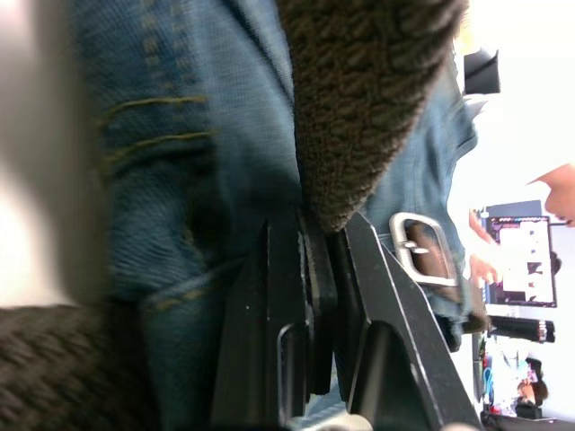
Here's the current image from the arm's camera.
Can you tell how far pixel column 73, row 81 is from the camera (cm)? Approximately 7.2 centimetres.
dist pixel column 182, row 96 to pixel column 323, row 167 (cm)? Approximately 4.1 centimetres.
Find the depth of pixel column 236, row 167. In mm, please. Approximately 90 millimetres.
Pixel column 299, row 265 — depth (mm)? Approximately 65 millimetres.
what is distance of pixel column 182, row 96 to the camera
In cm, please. Approximately 8.1 centimetres.
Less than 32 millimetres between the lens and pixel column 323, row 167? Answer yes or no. No.
